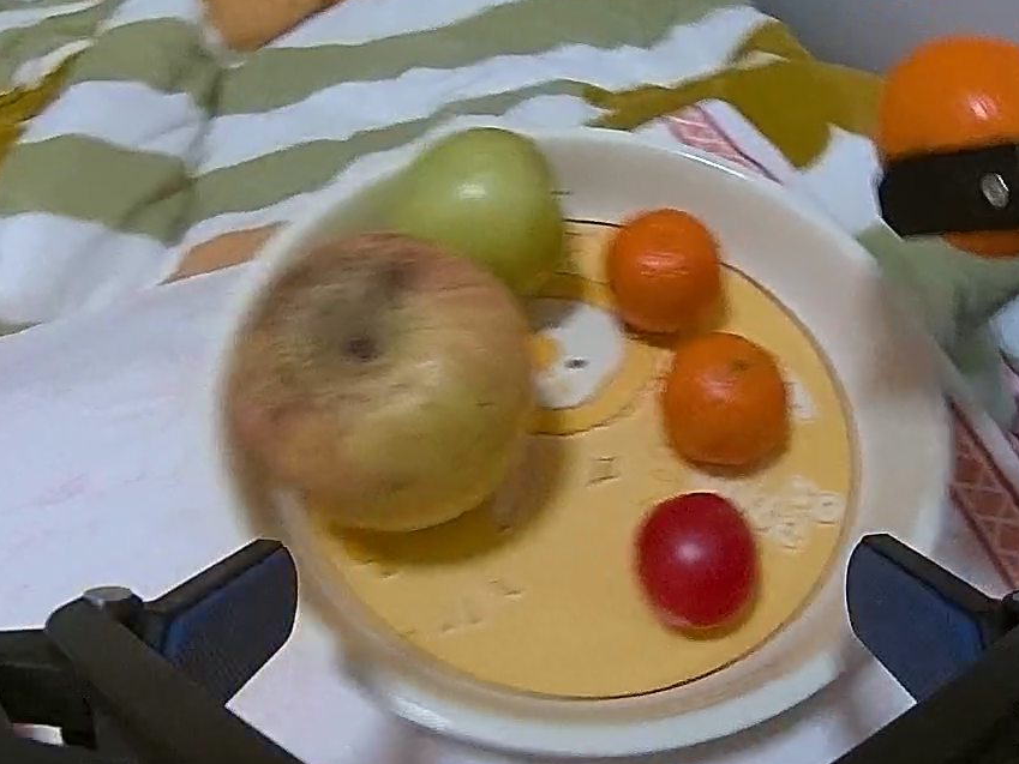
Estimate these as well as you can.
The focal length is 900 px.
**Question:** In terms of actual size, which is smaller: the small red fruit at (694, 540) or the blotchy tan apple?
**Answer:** small red fruit

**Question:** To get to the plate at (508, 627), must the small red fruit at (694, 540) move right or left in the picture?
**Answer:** left

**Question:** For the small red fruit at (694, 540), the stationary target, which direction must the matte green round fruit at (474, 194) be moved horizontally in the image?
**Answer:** right

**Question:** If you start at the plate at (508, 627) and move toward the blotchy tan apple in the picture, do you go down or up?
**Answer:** up

